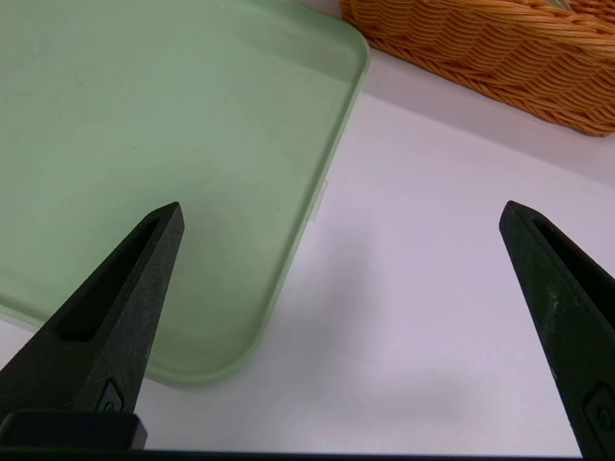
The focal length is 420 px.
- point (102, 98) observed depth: 26.2 cm
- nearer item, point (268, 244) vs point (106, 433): point (106, 433)
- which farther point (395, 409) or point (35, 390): point (395, 409)
